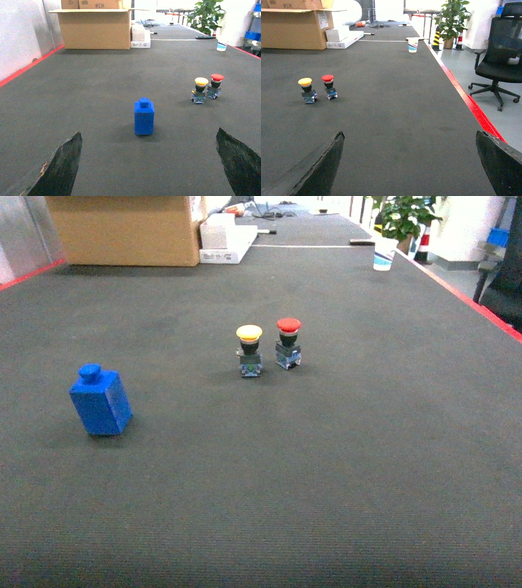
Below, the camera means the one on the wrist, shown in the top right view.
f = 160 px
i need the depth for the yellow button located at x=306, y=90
Estimated at 512 mm.

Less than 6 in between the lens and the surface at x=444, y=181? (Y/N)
N

